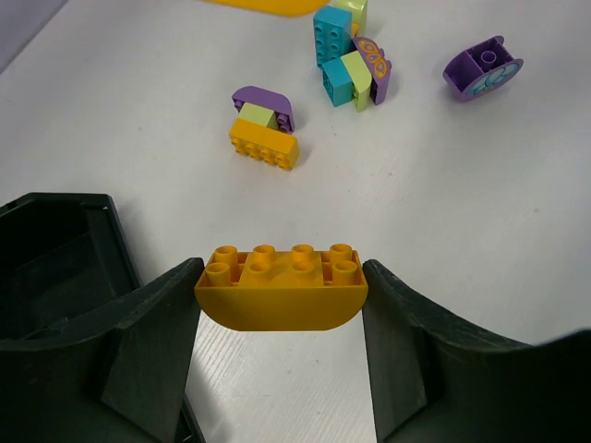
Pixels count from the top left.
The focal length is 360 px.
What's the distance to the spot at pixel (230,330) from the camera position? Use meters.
Close to 0.317 meters.
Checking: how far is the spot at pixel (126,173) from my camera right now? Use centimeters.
Around 37.8 centimeters.
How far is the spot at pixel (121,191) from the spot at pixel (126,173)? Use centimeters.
~2.1 centimeters
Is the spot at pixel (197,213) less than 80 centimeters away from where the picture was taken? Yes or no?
Yes
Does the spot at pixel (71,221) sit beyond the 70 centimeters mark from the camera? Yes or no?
No
